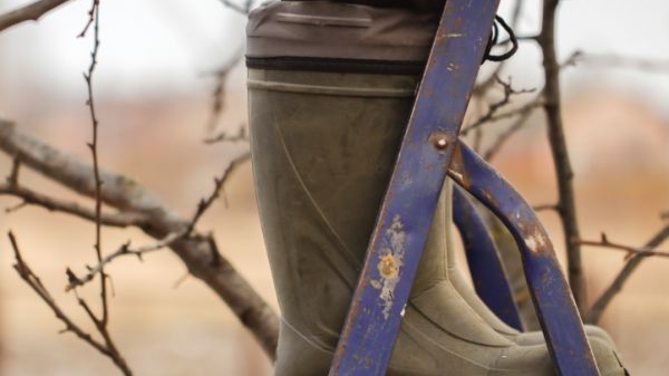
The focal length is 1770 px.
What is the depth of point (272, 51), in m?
1.52
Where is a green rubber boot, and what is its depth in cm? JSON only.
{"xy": [331, 227], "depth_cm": 153.9}
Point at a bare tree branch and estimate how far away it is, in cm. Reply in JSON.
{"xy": [555, 112], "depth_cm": 205.8}
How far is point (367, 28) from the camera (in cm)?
149.9
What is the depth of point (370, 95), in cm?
151.0
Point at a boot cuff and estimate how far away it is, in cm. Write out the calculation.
Position in the image: (338, 31)
Edges: (246, 29), (434, 34)
Apparent size = √((434 − 246)² + (34 − 29)²) = 188 px
Actual size ≈ 15.9 cm
Distance from the camera = focal length × actual size / apparent size = 1770 × 15.9 / 188 = 149.7 cm
